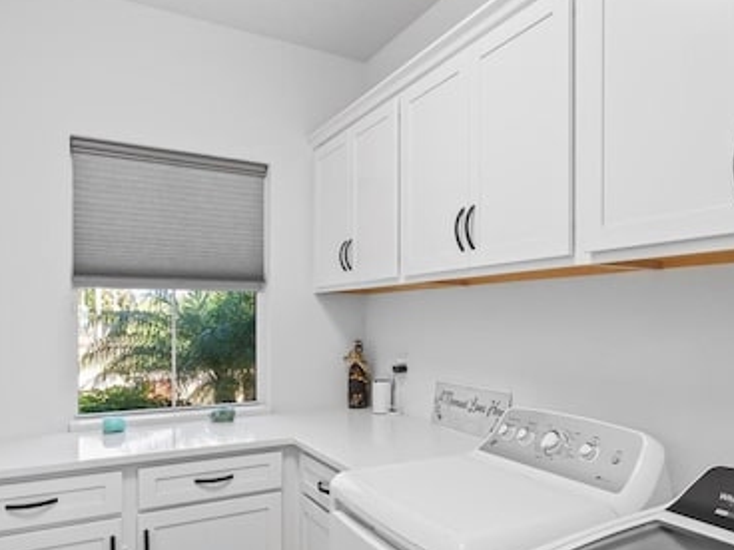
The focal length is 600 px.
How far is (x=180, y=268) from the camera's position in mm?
2916

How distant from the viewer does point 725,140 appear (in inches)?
45.2

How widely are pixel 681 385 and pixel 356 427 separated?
55.4 inches

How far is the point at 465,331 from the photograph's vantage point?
2.44 meters

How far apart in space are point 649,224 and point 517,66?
0.67 metres

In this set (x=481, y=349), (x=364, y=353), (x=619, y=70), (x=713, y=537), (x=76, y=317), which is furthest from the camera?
(x=364, y=353)

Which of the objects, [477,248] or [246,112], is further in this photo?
[246,112]

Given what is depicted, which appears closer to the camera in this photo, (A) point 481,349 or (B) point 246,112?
(A) point 481,349

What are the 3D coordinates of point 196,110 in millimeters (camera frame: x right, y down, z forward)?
(-779, -753, 2986)

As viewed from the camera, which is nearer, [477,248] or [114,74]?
[477,248]

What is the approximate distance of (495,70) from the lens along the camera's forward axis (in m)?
1.82

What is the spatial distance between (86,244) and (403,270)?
1.43 m

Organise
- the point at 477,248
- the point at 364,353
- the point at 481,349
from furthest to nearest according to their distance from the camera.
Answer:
the point at 364,353 → the point at 481,349 → the point at 477,248

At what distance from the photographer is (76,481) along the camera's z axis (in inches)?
82.8

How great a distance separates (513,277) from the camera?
2005 millimetres

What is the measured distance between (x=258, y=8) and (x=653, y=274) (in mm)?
2158

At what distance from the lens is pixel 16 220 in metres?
2.64

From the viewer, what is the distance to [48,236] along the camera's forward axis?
270 cm

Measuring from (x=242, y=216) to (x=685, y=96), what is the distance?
7.32 ft

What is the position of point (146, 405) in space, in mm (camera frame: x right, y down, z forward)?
(-1028, 626, 2911)

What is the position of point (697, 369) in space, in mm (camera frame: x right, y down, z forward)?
(864, 247, 1484)

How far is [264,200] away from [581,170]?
76.8 inches

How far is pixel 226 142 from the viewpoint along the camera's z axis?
9.98 feet
